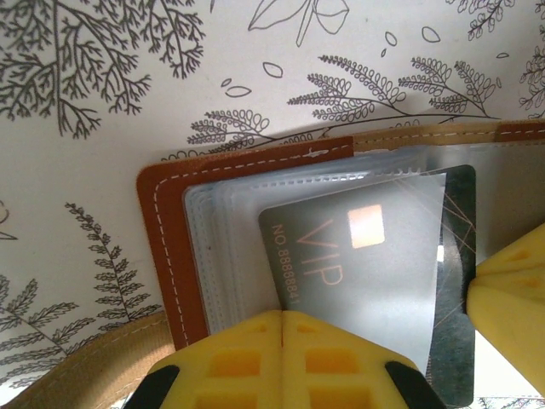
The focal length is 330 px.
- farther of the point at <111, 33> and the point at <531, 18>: the point at <531, 18>
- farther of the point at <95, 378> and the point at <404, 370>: the point at <95, 378>
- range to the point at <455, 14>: 4 in
